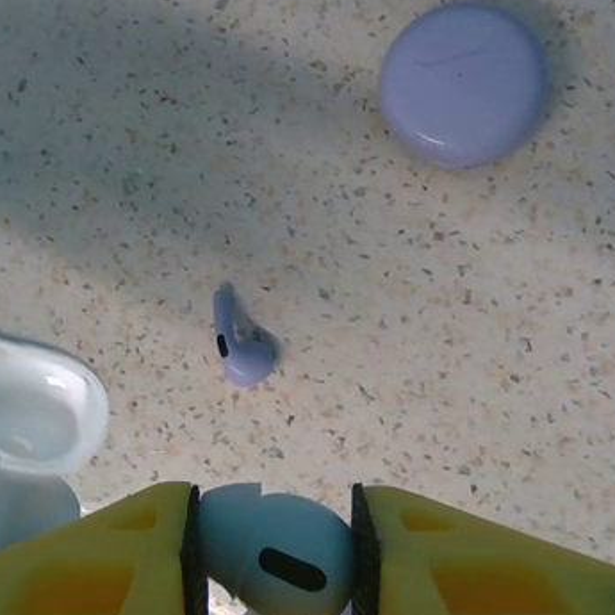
in this photo, which way does the earbud at (250, 355) have to slide to end up at the round purple disc at (464, 82): right or left?
right
Using the round purple disc at (464, 82) as the anchor, which vertical direction in the image is the earbud at (250, 355)? Answer up or down.
down
Is advancing the gripper 10 in enough to take its fingertips past the earbud at (250, 355)? True or false?
True
